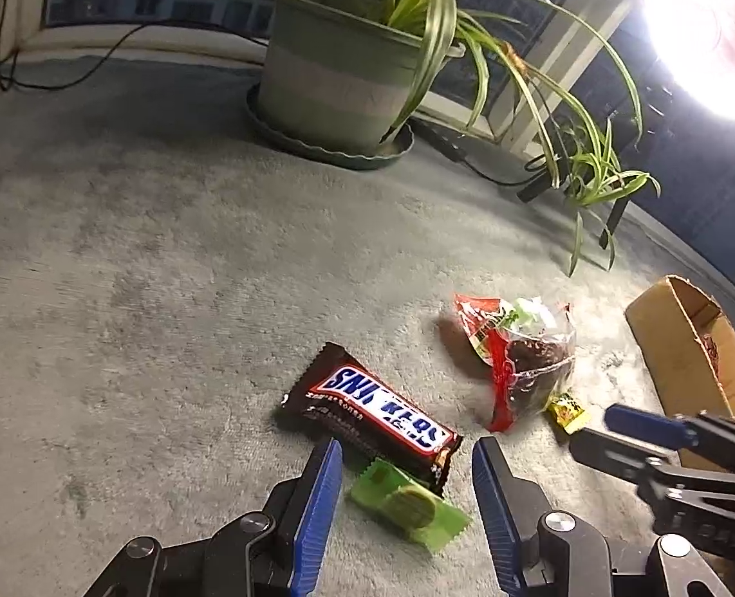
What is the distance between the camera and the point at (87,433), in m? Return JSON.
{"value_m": 0.123}
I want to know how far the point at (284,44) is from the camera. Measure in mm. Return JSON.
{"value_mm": 234}
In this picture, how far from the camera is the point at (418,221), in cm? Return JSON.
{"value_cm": 28.5}
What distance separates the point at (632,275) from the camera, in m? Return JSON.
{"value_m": 0.407}
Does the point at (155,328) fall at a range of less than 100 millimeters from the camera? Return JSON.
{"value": false}
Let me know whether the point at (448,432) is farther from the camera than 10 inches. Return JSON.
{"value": false}
